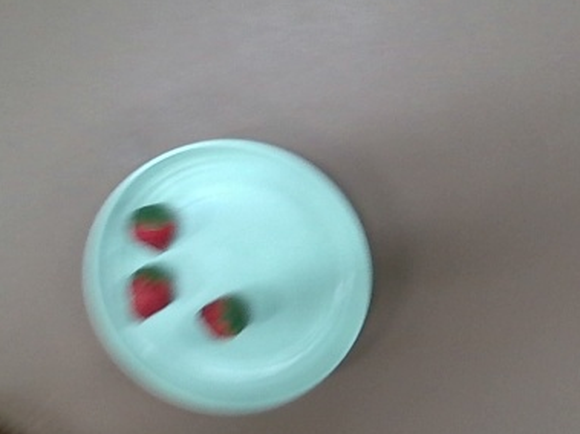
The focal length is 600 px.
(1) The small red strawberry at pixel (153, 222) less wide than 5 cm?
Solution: yes
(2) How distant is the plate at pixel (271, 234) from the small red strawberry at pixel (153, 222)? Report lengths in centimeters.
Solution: roughly 8.3 cm
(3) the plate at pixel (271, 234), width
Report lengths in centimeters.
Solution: roughly 20.0 cm
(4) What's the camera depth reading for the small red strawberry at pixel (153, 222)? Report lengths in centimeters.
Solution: roughly 41.1 cm
